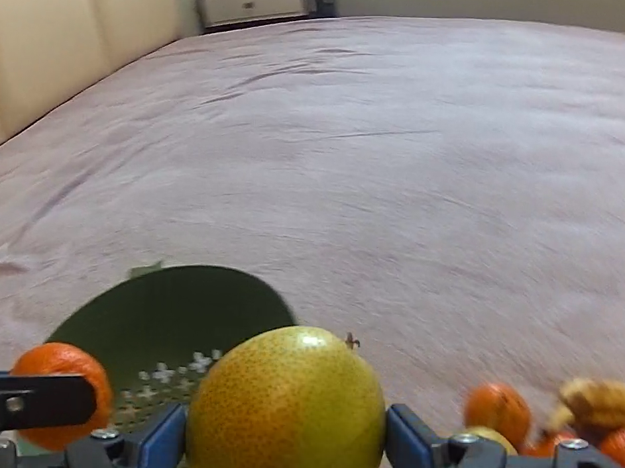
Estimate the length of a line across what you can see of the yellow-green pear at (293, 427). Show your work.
Physical size ≈ 5.2 cm
Endpoints: (187, 425), (385, 430)
Apparent size = sqrt((385 - 187)^2 + (430 - 425)^2) = 198 px
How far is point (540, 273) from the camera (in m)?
0.414
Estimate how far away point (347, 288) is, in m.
0.448
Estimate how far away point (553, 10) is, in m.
1.704
